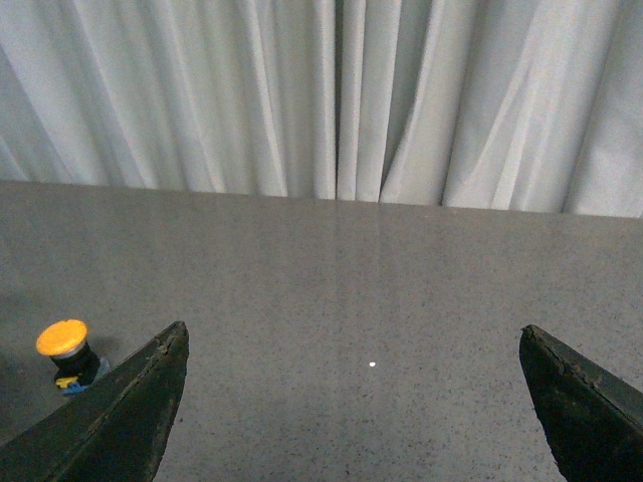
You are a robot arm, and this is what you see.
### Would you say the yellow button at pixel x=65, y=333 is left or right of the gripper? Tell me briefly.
The yellow button at pixel x=65, y=333 is positioned to the gripper's left.

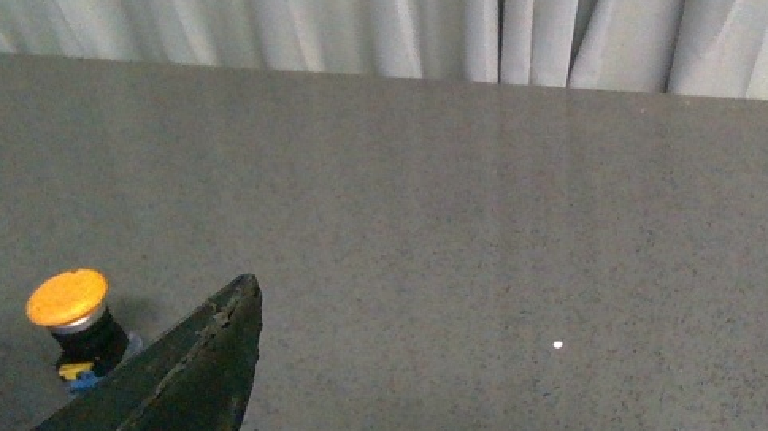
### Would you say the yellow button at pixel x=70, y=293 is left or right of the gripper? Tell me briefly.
The yellow button at pixel x=70, y=293 is positioned to the gripper's left.

